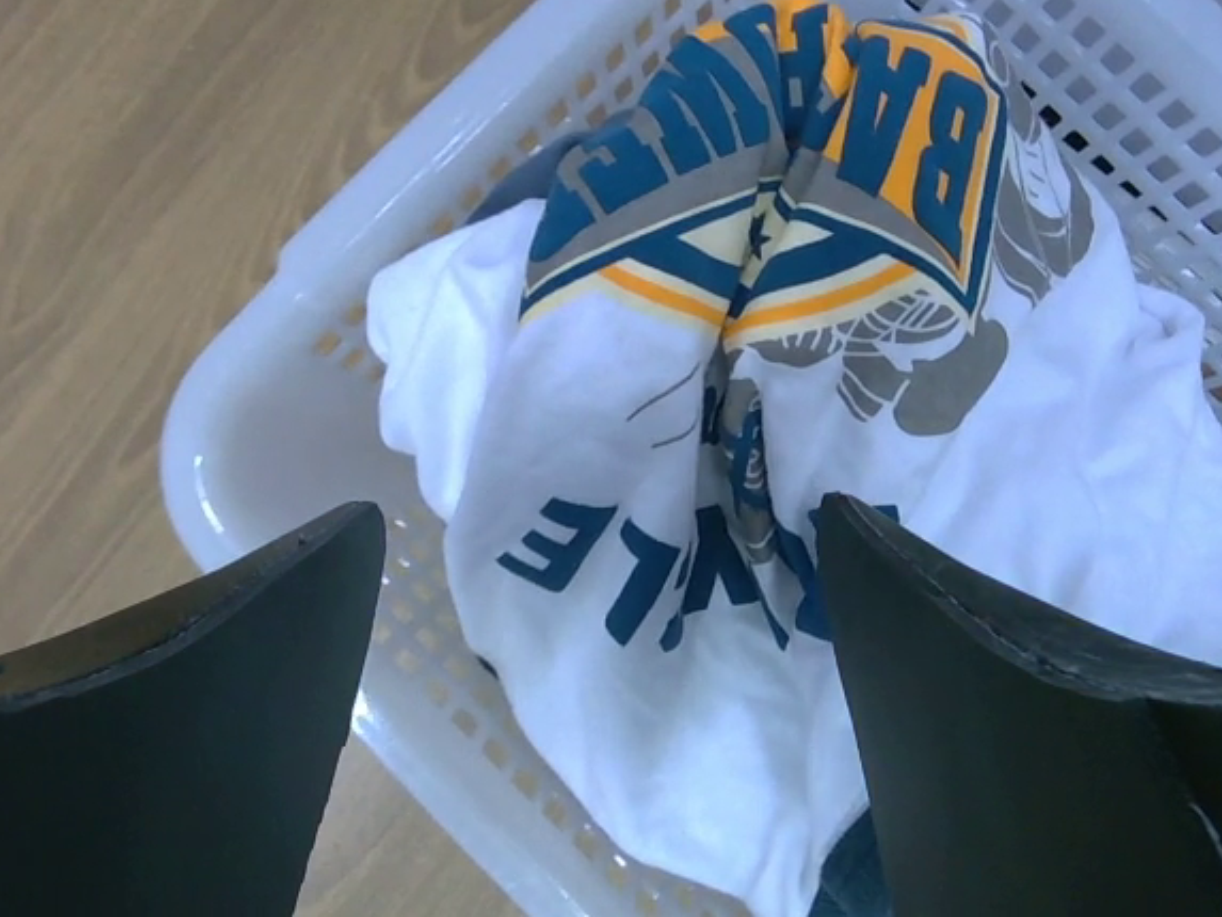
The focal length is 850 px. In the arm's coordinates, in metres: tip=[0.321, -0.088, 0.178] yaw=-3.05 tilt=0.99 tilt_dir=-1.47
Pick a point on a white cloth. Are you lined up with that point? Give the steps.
White cloth: pixel (625, 478)
Going straight down, the gripper lands at: (602, 519)
Error right in the image ≈ 0.005 m
Error up in the image ≈ 0.008 m
Image right, in the arm's axes = (cos(yaw), sin(yaw)) = (cos(-3.05), sin(-3.05)) = (-0.996, -0.091)
Image up, in the arm's axes = (-sin(yaw), cos(yaw)) = (0.091, -0.996)
Move = error right × image right + error up × image up = 0.005 × (-0.996, -0.091) + 0.008 × (0.091, -0.996) = (-0.004, -0.008) m
Goal = tip + move = (0.321, -0.088) + (-0.004, -0.008) = (0.317, -0.096) m
Length of the move = √((-0.004)² + (-0.008)²) = 0.009 m
Lined up (within 0.02 m)? 0.009 < 0.02, so yes
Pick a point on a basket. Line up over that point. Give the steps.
Basket: pixel (1180, 116)
Going straight down, the gripper lands at: (602, 519)
Error right in the image ≈ 0.150 m
Error up in the image ≈ 0.102 m
Image right, in the arm's axes = (cos(yaw), sin(yaw)) = (cos(-3.05), sin(-3.05)) = (-0.996, -0.091)
Image up, in the arm's axes = (-sin(yaw), cos(yaw)) = (0.091, -0.996)
Move = error right × image right + error up × image up = 0.150 × (-0.996, -0.091) + 0.102 × (0.091, -0.996) = (-0.140, -0.115) m
Goal = tip + move = (0.321, -0.088) + (-0.140, -0.115) = (0.181, -0.203) m
Length of the move = √((-0.140)² + (-0.115)²) = 0.181 m
Lined up before moving (within 0.02 m)? 0.181 ≥ 0.02, so no
